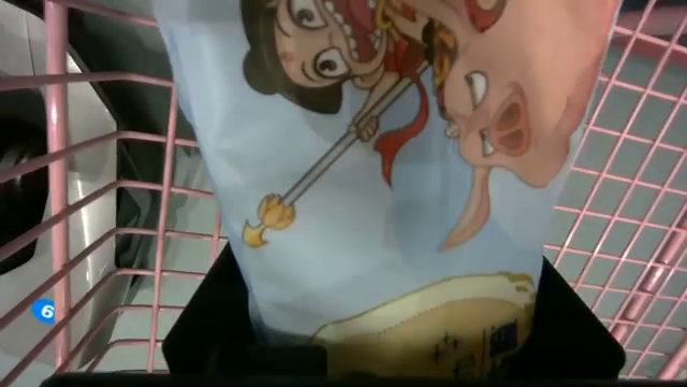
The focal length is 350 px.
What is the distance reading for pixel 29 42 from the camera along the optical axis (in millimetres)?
496

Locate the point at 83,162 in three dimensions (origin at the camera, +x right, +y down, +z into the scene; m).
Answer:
(-0.406, -0.048, 0.551)

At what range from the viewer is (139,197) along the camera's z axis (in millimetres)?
622

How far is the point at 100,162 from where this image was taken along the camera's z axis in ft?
1.82

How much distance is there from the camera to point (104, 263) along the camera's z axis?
2.023 ft

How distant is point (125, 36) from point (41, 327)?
0.55 metres

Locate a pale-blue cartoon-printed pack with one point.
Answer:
[365, 161]

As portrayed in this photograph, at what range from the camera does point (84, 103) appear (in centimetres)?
52.6

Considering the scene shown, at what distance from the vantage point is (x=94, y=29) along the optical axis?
62.3 cm

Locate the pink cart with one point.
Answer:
(56,161)

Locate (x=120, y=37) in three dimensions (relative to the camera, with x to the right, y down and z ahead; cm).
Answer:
(-40.5, -28.8, 64.3)

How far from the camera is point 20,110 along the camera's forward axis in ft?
1.73

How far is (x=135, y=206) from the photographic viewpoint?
2.097 feet
